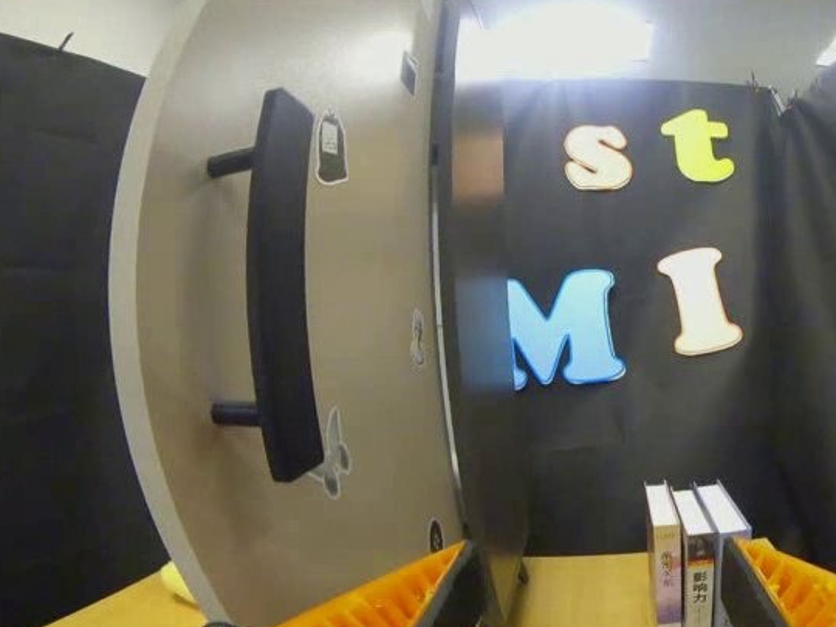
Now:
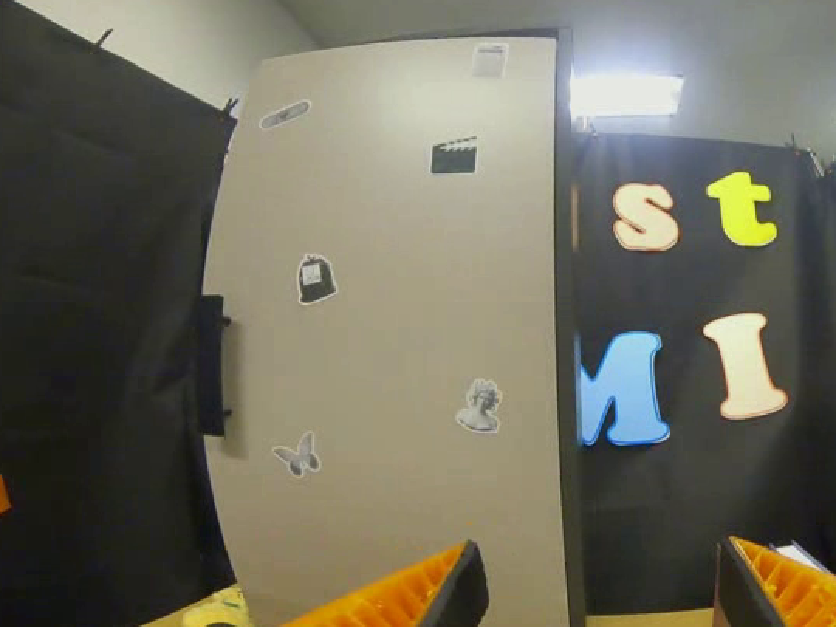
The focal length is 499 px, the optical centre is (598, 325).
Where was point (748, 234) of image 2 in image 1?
[704, 170]
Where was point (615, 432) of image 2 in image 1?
[570, 370]
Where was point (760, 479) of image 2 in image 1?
[715, 417]
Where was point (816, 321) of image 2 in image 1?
[773, 255]
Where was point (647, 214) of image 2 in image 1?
[600, 154]
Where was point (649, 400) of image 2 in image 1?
[604, 337]
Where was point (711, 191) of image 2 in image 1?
[665, 129]
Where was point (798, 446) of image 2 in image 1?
[752, 383]
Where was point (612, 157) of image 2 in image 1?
[564, 101]
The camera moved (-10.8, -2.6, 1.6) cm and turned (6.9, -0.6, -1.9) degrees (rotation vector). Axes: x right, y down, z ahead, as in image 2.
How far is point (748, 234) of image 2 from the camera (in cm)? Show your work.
Match in image 1: (704, 170)
Lens distortion: too large to triangulate
Estimated depth ≈ 143.3 cm
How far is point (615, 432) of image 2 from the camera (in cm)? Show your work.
Match in image 1: (570, 370)
Lens distortion: too large to triangulate
Estimated depth ≈ 121.2 cm
